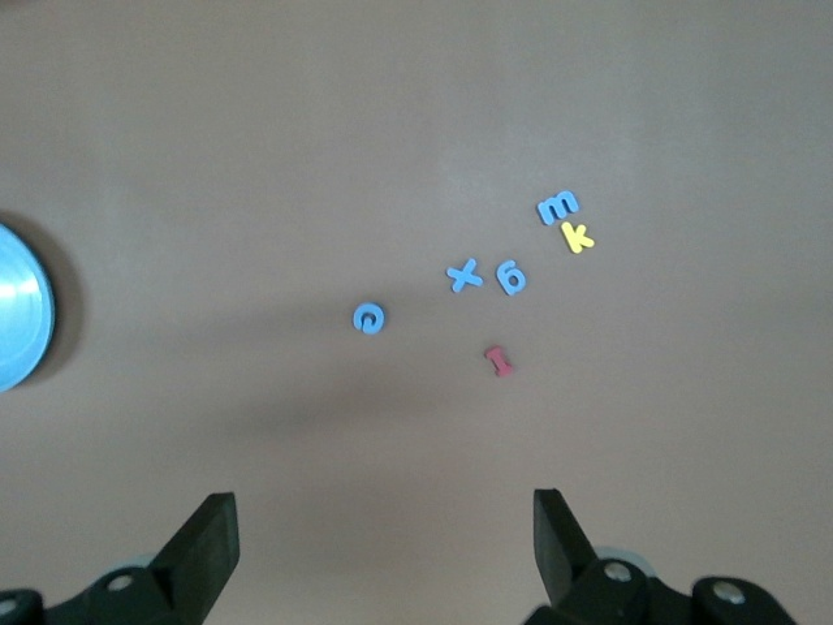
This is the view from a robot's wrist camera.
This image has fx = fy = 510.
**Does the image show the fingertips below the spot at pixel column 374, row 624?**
No

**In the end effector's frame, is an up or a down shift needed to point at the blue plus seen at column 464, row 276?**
Up

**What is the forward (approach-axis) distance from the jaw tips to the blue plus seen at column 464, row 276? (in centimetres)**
36.1cm

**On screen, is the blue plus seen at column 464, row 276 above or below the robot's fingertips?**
Above

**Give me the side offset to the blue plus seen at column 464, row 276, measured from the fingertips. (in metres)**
Right by 0.060m

